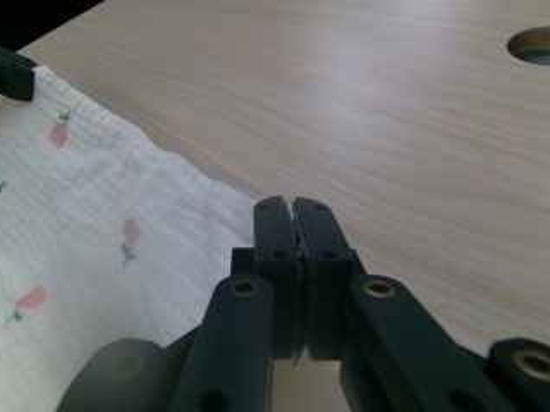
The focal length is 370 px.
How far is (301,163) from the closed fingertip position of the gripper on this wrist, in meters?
0.126

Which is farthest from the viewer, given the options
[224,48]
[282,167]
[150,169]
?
[224,48]

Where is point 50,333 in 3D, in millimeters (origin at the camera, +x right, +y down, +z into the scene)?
(-118, 67, 189)

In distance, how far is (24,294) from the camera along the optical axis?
0.209 metres

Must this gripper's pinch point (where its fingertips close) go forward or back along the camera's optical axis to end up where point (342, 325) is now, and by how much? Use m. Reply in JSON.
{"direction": "back", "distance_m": 0.034}

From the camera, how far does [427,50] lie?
0.283 metres

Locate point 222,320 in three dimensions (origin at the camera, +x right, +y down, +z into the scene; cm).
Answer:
(-0.9, 1.9, 6.1)

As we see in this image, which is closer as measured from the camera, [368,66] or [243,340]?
[243,340]

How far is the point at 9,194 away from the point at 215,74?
0.188 m

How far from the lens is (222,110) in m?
0.288

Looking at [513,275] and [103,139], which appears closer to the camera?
[513,275]

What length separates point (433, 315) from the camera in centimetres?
16.1

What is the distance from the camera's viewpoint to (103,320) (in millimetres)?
187

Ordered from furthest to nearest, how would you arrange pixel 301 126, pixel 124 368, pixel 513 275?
pixel 301 126 > pixel 513 275 > pixel 124 368

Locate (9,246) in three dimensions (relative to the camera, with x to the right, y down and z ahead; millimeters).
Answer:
(-175, 27, 236)

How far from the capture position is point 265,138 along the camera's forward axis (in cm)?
25.6

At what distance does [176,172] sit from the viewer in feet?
0.638

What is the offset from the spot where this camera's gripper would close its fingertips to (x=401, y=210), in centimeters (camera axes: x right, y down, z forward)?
(6.2, -0.4, 8.5)

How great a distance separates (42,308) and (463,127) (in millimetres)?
263

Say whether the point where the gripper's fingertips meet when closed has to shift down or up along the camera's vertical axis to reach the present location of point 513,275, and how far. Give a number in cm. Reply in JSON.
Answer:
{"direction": "down", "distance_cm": 2.3}

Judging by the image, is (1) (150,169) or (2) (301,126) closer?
(1) (150,169)

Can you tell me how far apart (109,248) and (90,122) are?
0.081 meters

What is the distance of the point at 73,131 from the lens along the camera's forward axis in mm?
234

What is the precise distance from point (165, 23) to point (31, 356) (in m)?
0.379

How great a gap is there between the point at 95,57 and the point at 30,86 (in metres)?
0.193

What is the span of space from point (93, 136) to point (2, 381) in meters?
0.142

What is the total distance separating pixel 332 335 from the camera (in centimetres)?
7.9
